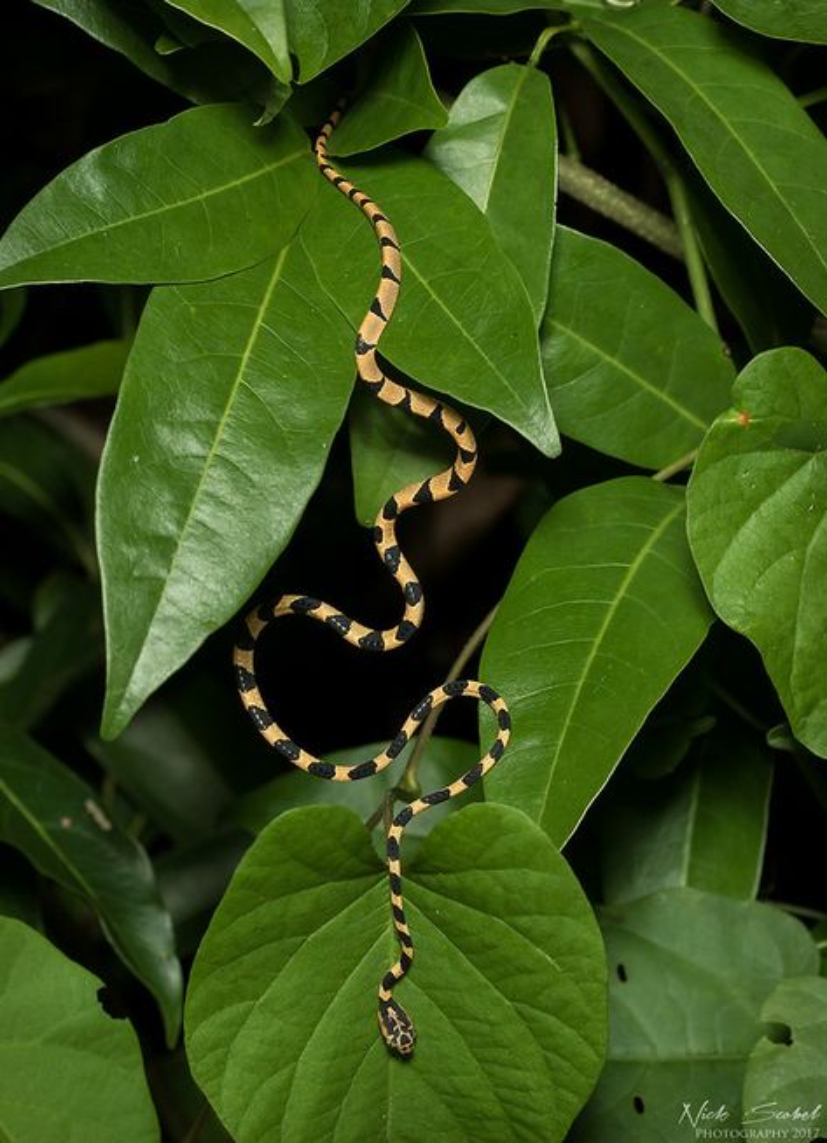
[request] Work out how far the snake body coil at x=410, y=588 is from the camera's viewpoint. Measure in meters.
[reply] about 0.545 m
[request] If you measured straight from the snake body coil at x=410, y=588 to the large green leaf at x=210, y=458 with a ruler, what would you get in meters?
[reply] about 0.100 m
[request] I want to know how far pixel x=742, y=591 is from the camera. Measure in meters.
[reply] about 0.472 m
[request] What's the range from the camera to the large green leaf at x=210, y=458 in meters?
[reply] about 0.461 m
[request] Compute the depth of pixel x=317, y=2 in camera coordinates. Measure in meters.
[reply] about 0.466 m
